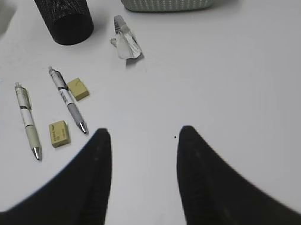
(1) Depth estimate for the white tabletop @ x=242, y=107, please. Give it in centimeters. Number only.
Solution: 37.9
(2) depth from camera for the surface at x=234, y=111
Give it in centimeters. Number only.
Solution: 37.8
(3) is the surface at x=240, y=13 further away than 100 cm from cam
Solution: no
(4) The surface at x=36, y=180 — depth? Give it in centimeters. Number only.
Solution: 35.6
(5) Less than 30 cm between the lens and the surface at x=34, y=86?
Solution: no
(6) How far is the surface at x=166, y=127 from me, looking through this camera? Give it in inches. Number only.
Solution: 14.8
